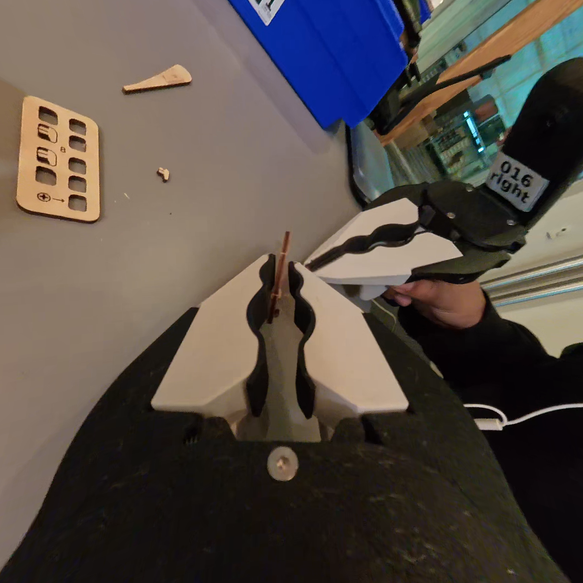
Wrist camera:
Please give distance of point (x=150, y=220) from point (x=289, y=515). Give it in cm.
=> 13.2
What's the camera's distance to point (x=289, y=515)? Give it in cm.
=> 4.5
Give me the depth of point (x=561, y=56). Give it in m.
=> 3.804
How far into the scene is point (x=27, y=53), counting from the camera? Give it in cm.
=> 11.0
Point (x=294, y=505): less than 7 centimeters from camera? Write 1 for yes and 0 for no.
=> 1
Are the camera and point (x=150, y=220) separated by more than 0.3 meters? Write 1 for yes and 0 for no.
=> 0
